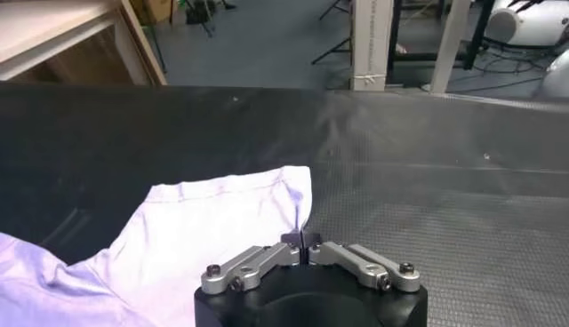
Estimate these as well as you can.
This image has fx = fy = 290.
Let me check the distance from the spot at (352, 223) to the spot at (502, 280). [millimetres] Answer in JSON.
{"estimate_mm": 103}

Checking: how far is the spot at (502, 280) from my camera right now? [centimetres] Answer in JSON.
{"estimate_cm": 19.0}

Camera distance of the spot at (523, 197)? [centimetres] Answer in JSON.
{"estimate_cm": 23.2}

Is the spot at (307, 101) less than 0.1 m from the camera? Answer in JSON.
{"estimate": false}

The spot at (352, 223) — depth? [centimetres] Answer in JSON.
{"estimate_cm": 23.4}

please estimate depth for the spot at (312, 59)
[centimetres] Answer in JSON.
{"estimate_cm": 231.6}

